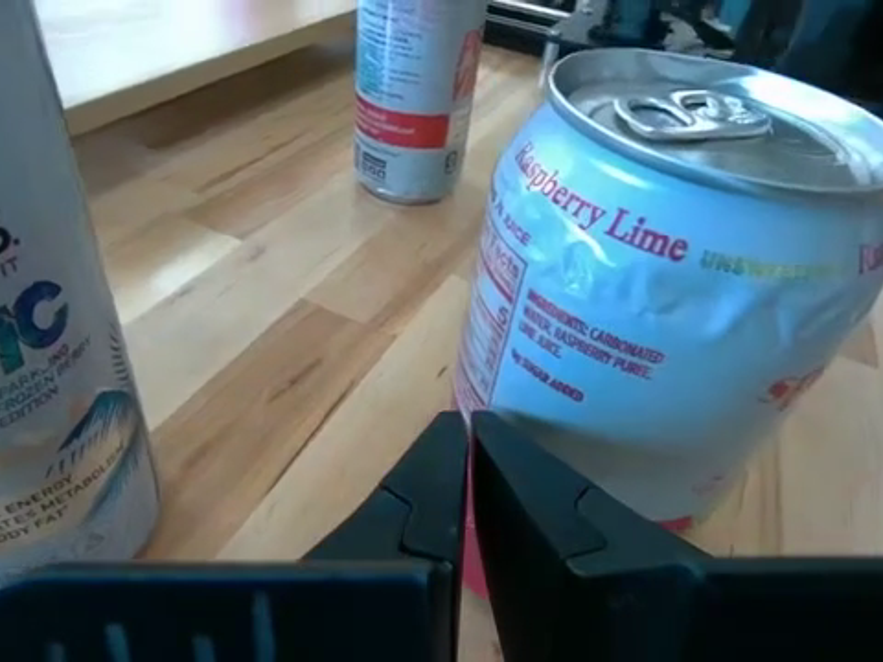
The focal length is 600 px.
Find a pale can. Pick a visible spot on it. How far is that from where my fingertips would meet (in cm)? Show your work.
Where the fingertips would meet: pixel (471, 440), depth ≈ 11.0 cm
Pale can: pixel (418, 46), depth ≈ 25.3 cm
Forward = object depth - fingertip depth = 25.3 - 11.0 = 14.3 cm
Right of the fingertips ≈ -0.9 cm
Down from the fingertips ≈ -14.2 cm
Total distance = sqrt(forward^2 + right^2 + down^2) = sqrt(14.3^2 + (-0.9)^2 + (-14.2)^2) = 20.2 cm
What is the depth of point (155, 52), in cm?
30.7
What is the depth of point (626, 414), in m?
0.098
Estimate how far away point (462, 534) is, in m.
0.066
